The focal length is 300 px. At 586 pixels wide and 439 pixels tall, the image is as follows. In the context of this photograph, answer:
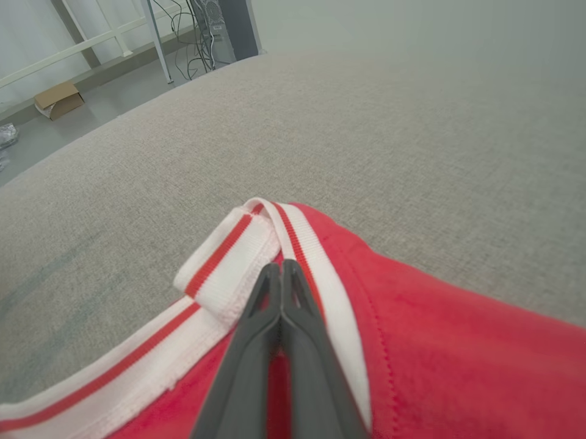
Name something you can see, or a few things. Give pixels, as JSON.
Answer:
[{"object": "garment", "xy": [465, 365]}]

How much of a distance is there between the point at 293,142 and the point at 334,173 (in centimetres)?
5.1

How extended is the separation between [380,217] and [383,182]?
0.089 ft

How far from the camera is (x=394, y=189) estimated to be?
0.506 ft

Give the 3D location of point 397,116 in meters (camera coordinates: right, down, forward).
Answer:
(0.069, -0.069, 0.210)

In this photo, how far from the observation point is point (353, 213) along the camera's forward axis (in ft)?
0.485

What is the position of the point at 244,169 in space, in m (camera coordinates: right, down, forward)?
(-0.032, -0.033, 0.200)

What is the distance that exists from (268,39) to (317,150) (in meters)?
0.826

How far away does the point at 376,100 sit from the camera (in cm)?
23.7

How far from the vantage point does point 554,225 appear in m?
0.118

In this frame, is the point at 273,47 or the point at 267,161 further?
the point at 273,47

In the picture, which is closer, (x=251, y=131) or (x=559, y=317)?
(x=559, y=317)

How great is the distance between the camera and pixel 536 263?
0.108 m

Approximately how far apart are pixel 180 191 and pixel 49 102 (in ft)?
6.296

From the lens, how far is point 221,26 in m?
1.370

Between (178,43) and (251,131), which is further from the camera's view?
(178,43)

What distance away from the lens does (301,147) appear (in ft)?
0.675

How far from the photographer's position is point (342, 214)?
0.149 meters
